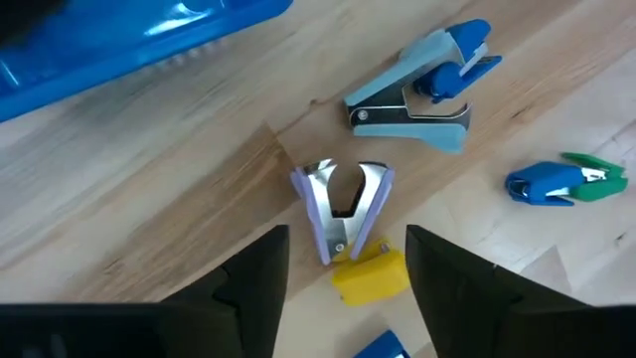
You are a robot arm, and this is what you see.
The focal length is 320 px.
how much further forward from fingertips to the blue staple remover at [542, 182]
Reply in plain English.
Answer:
7.1 cm or so.
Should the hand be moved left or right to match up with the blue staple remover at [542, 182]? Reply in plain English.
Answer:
Right!
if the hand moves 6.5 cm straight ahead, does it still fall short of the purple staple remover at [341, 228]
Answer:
no
